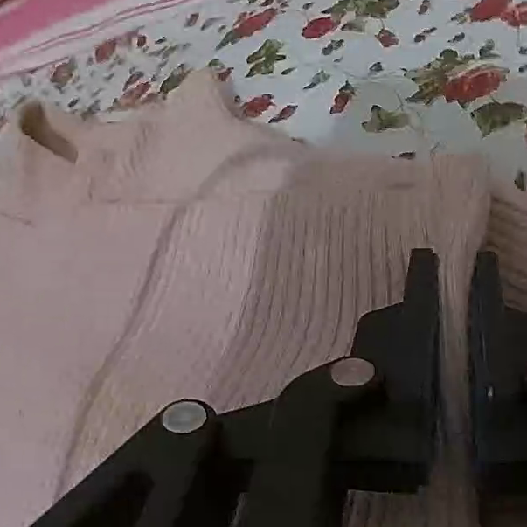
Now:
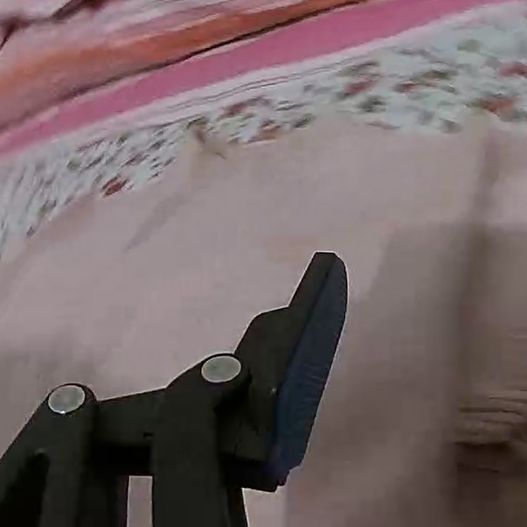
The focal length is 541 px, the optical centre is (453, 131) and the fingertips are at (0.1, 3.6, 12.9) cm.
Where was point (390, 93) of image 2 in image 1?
[297, 37]
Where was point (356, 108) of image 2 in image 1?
[245, 65]
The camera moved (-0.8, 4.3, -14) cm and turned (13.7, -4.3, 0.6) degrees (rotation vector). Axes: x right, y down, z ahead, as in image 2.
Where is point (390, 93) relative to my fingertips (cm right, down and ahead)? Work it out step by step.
In image 1: (297, 37)
Lens distortion: small
Corrected for the turn = (297, 37) rotated by (-13.7, 4.3, -0.6) degrees = (342, 169)
Disparity in y = 169 - 93 = 76 px
Pixels from centre = 169 - 131 = 38 px
Depth = (focal length · move down - pixels from centre · move ahead) / disparity = (541 · 4.3 - 38 · (-14)) / 76 = (2326.3 - (-532)) / 76 = 2858.3 / 76 = 37.6 cm
Right of the camera = (x - centre x) · depth / focal length = (390 - 453) · 37.6 / 541 = -4.4 cm
Down from the camera = (y - centre y) · depth / focal length = (93 - 131) · 37.6 / 541 = -2.6 cm
Offset = (right, down, depth) - fingertips = (-4.4, -2.6, 37.6) - (0.1, 3.6, 12.9) = (-4.5, -6.2, 24.7) cm
Between the fingers? no
